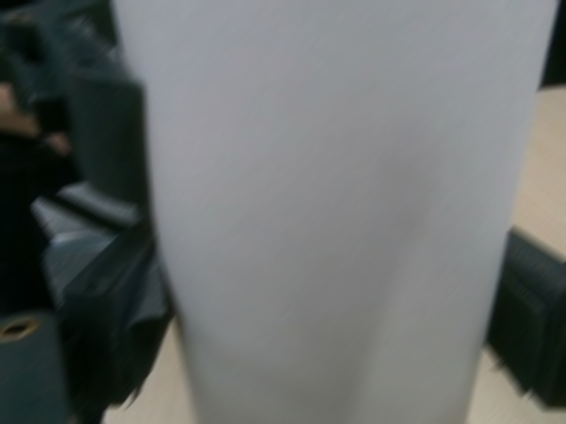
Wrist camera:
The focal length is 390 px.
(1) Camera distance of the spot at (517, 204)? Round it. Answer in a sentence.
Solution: Its depth is about 28 cm.
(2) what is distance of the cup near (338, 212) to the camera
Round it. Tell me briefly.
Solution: Depth: 5 cm.
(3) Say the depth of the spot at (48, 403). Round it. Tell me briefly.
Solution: Somewhere near 5 cm.
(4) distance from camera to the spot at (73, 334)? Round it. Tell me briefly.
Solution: 6 cm.
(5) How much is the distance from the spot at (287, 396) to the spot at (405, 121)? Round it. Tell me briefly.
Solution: Roughly 5 cm.
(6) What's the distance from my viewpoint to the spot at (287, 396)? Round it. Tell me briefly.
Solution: 6 cm.
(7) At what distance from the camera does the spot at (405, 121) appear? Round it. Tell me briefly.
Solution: Estimated at 5 cm.
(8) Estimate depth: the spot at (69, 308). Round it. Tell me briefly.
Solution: Around 6 cm.
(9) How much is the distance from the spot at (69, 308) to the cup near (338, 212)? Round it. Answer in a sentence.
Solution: My estimate is 5 cm.
